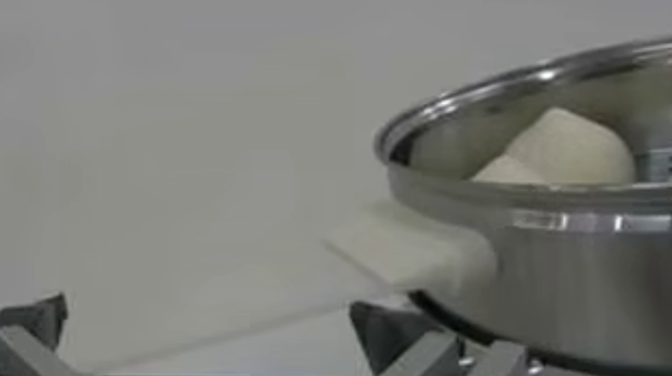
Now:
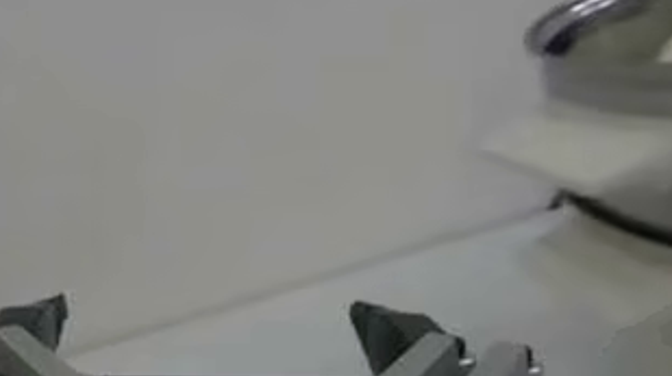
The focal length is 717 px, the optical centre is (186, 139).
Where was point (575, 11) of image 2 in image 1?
[424, 115]
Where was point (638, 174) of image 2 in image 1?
[435, 277]
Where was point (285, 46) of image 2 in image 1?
[185, 118]
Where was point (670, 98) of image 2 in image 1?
[465, 213]
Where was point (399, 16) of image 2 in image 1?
[291, 96]
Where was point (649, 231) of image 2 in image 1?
[454, 323]
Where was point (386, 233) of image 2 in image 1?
[273, 298]
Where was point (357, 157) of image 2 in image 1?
[249, 225]
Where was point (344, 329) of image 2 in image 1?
out of view
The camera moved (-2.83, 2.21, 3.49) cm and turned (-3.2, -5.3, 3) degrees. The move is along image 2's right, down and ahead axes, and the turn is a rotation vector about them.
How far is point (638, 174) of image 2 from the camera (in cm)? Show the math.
Match in image 1: (435, 277)
Lens distortion: small
With the camera's turn undone = (435, 277) rotated by (3.2, 5.3, -3) degrees = (516, 225)
Shift in x = 516 - 638 = -122 px
Pixels from centre = 516 - 186 = 330 px
Depth = (focal length * move right - pixels from centre * move ahead) / shift = (717 * (-2.83) - 330 * 3.49) / (-122) = (-2029.11 - 1151.7) / (-122) = -3180.81 / (-122) = 26.1 cm
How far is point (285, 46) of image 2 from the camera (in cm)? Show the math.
Match in image 1: (185, 118)
Lens distortion: small
With the camera's turn undone = (185, 118) rotated by (3.2, 5.3, -3) degrees = (249, 76)
Shift in x = 249 - 285 = -36 px
Pixels from centre = 249 - 186 = 63 px
Depth = (focal length * move right - pixels from centre * move ahead) / shift = (717 * (-2.83) - 63 * 3.49) / (-36) = (-2029.11 - 219.87) / (-36) = -2248.98 / (-36) = 62.5 cm
